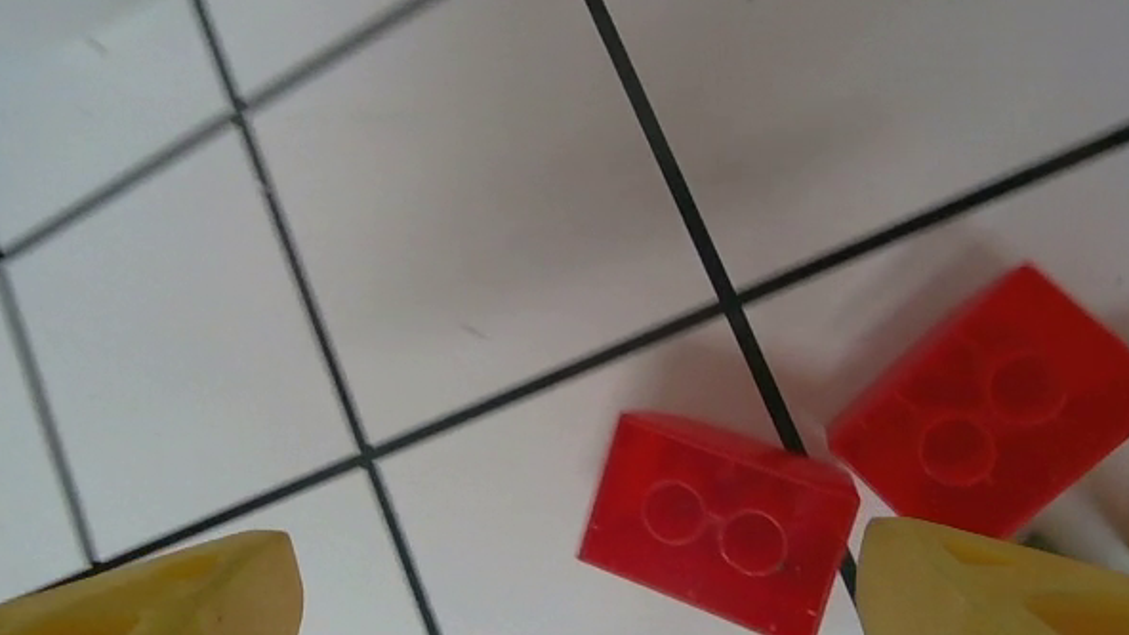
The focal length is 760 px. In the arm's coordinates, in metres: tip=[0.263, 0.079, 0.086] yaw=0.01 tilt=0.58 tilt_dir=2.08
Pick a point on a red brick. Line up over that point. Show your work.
Red brick: at (721, 531)
Spot straight below the gripper: (662, 472)
Offset right in the picture ≈ 0.011 m
Offset up in the picture ≈ -0.011 m
Picture right, in the arm's axes = (cos(yaw), sin(yaw)) = (cos(0.01), sin(0.01)) = (1.000, 0.010)
Picture up, in the arm's axes = (-sin(yaw), cos(yaw)) = (-0.010, 1.000)
Move = offset right × picture right + offset up × picture up = 0.011 × (1.000, 0.010) + (-0.011) × (-0.010, 1.000) = (0.011, -0.011) m
Target = tip + move = (0.263, 0.079) + (0.011, -0.011) = (0.274, 0.068) m
Length of the move = √(0.011² + (-0.011)²) = 0.016 m
Lined up before the move (within 0.02 m)? 0.016 < 0.02, so yes
